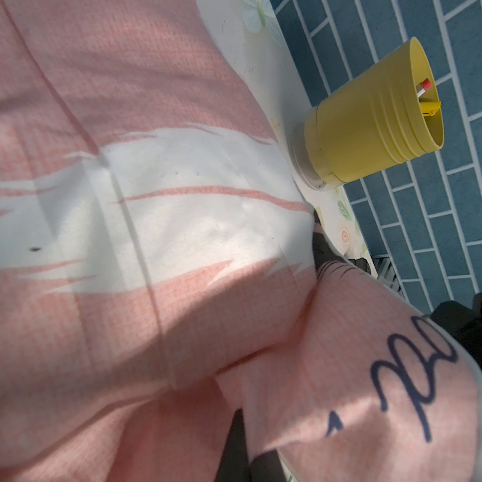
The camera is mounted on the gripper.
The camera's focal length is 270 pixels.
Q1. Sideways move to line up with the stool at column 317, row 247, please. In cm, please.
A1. I don't see any stool in this image.

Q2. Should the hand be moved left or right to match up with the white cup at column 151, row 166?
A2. There isn't a white cup in this view.

